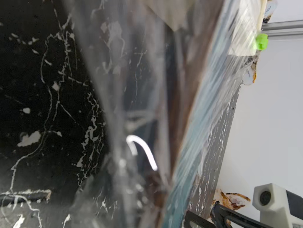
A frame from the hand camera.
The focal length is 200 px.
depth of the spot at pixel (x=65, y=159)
Approx. 13.9 cm.

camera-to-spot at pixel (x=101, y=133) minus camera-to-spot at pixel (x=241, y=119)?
Approx. -51.5 cm.

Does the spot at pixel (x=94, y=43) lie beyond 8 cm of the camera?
Yes.

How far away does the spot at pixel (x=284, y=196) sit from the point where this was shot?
Approx. 26.5 cm.

